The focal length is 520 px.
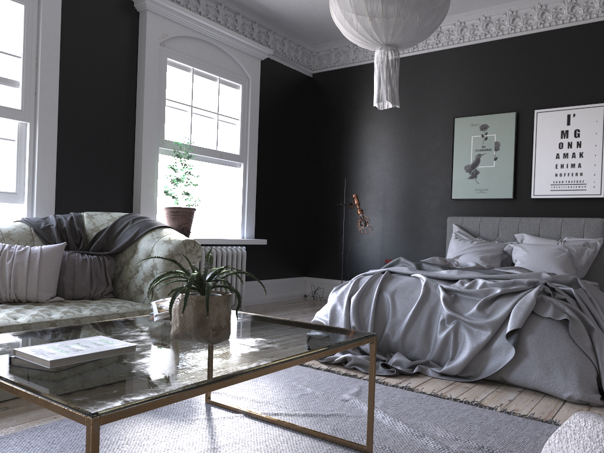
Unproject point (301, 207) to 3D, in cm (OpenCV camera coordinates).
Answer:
(-1, -46, 810)

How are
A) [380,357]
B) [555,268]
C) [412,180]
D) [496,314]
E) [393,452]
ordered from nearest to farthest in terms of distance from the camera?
[393,452] < [496,314] < [380,357] < [555,268] < [412,180]

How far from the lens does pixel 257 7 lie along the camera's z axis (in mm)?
6753

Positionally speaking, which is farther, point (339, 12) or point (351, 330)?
point (339, 12)

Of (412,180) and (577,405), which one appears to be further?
(412,180)

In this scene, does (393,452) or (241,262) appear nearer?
(393,452)

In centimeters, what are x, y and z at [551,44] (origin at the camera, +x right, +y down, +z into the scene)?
(295, -227, 618)

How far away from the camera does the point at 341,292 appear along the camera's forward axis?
183 inches

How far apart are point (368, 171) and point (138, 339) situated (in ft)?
19.3

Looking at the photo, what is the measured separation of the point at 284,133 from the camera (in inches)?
303

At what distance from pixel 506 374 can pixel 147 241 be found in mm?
2857

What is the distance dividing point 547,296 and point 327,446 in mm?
2137

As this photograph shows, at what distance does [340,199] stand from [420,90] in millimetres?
1915

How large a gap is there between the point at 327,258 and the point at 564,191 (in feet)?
11.2

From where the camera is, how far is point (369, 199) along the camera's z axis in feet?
24.9

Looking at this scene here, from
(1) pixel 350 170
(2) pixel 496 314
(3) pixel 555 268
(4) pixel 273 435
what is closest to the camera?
(4) pixel 273 435

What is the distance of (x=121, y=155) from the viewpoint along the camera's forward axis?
18.0ft

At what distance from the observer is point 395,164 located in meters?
7.35

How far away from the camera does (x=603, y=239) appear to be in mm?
5697

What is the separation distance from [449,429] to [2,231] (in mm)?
3467

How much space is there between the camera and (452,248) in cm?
622

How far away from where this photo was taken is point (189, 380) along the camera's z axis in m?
1.56

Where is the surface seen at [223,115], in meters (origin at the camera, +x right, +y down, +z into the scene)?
(-0.99, -1.52, 6.55)
